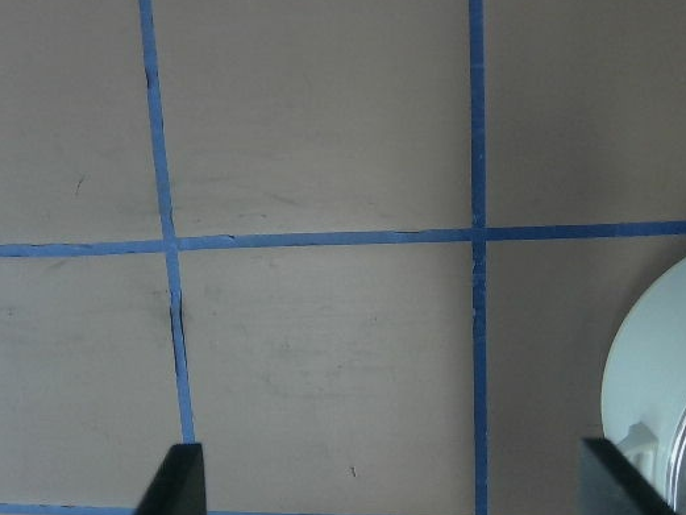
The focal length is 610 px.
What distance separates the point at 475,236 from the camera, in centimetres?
~45.3 centimetres
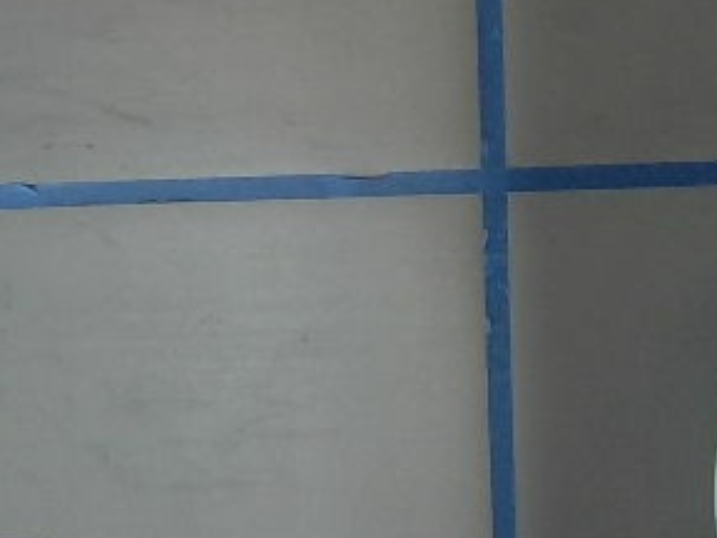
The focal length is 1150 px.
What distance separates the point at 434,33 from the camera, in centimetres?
~44.2 centimetres
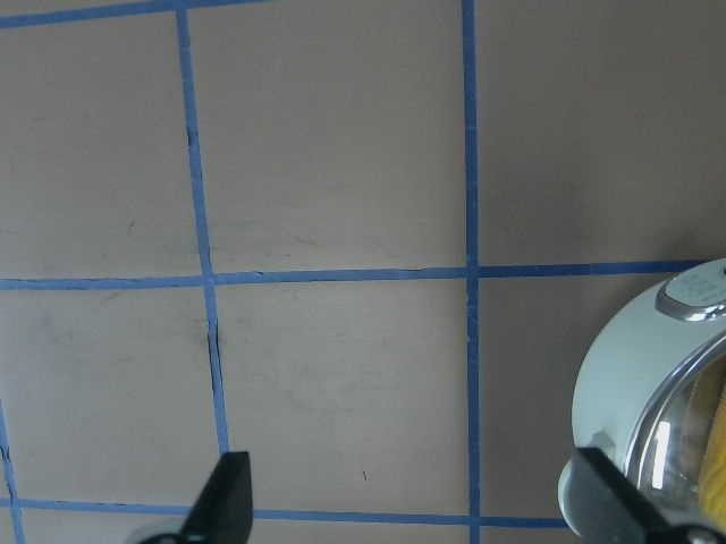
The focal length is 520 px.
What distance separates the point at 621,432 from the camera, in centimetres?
~33.9 centimetres
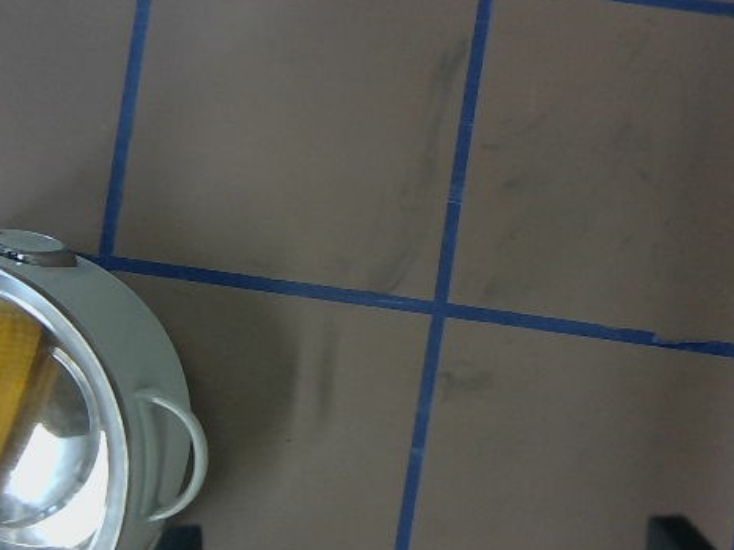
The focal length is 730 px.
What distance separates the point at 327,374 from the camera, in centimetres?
~52.3 centimetres
